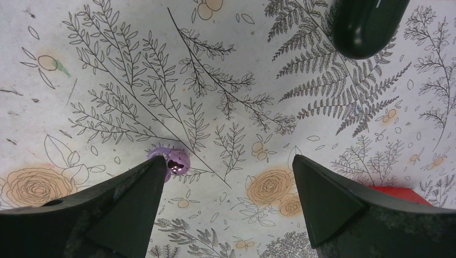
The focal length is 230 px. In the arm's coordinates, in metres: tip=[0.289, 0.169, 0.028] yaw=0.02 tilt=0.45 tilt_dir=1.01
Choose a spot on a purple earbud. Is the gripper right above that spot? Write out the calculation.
Purple earbud: pixel (178, 159)
Spot straight below the gripper: (220, 140)
Gap right in the picture ≈ -0.032 m
Gap up in the picture ≈ -0.006 m
Picture right, in the arm's axes = (cos(yaw), sin(yaw)) = (cos(0.02), sin(0.02)) = (1.000, 0.020)
Picture up, in the arm's axes = (-sin(yaw), cos(yaw)) = (-0.020, 1.000)
Move = gap right × picture right + gap up × picture up = -0.032 × (1.000, 0.020) + (-0.006) × (-0.020, 1.000) = (-0.032, -0.007) m
Goal = tip + move = (0.289, 0.169) + (-0.032, -0.007) = (0.257, 0.162) m
Length of the move = √((-0.032)² + (-0.007)²) = 0.033 m
Lined up (within 0.02 m)? 0.033 ≥ 0.02, so no
